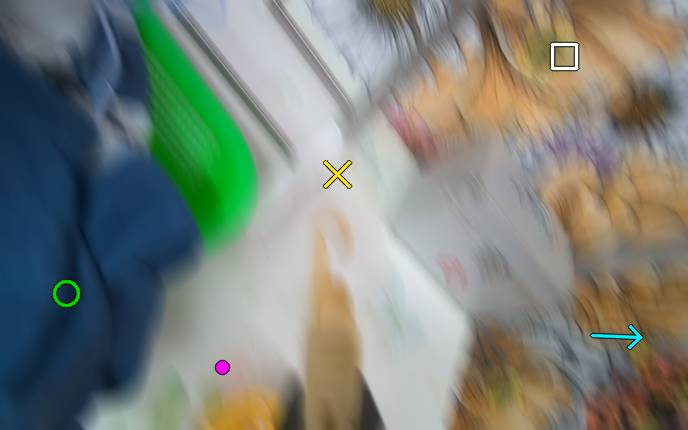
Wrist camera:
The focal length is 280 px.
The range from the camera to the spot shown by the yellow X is 45.6 centimetres.
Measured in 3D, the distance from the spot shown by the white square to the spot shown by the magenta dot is 57.5 centimetres.
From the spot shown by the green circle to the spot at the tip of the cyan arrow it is 63.7 centimetres.
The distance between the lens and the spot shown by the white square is 42.7 centimetres.
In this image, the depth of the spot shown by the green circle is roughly 12.1 centimetres.
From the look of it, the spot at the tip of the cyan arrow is 42.0 centimetres from the camera.
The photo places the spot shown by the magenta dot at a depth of 27.1 centimetres.
